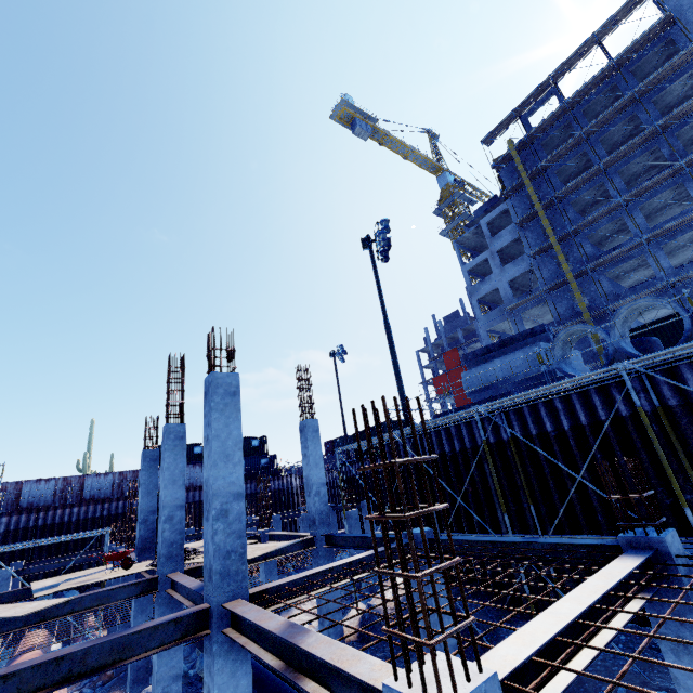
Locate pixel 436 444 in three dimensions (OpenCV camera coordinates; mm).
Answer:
(3643, 3948, 13961)

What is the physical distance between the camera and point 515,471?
11297 mm

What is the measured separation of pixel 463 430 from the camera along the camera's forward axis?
1301 centimetres

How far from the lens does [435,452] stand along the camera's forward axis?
1408 centimetres

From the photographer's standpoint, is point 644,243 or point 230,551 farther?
point 644,243

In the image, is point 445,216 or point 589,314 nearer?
point 589,314

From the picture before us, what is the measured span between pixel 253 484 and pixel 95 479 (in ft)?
45.3

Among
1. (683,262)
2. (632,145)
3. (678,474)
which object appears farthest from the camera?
(683,262)

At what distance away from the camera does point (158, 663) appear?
876 cm

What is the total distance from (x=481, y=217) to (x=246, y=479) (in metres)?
43.8

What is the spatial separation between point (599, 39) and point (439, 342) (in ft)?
171

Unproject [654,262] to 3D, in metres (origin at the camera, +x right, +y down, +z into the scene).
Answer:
(24.57, -6.69, 27.64)

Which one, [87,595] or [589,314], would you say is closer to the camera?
[87,595]

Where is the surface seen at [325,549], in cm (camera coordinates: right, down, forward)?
(-75, 720, 1229)

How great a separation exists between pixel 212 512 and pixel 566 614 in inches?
214

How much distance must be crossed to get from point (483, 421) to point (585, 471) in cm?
339

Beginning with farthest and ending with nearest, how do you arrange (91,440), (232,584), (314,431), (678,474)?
(91,440), (314,431), (678,474), (232,584)

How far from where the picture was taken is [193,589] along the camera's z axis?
23.9 ft

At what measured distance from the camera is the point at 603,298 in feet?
99.1

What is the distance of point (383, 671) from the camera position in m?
3.04

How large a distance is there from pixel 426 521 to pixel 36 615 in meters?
12.1

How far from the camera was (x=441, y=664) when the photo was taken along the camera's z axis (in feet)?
8.96

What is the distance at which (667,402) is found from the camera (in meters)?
8.51
